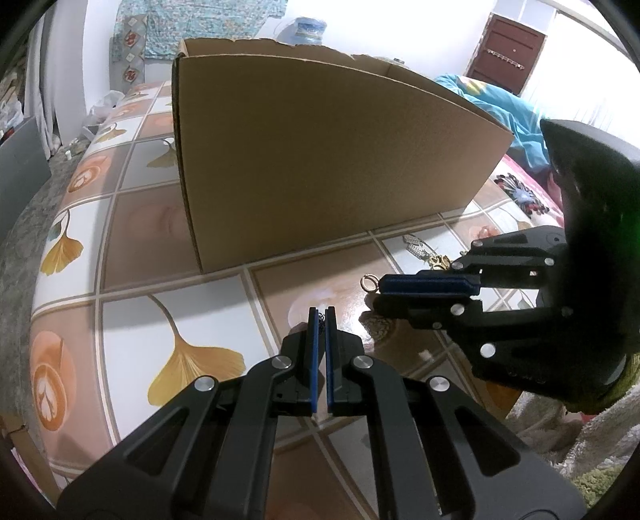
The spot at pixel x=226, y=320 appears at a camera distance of 117 millimetres.
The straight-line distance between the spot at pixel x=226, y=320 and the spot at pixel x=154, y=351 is 43 millimetres.
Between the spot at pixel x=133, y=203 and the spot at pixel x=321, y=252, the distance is 150 millimetres.
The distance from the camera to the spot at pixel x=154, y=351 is 94 millimetres.
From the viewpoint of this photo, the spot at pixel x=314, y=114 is 83 millimetres away.
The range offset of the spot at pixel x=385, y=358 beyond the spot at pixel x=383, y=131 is 20 millimetres.
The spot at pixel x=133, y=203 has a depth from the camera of 144 millimetres.
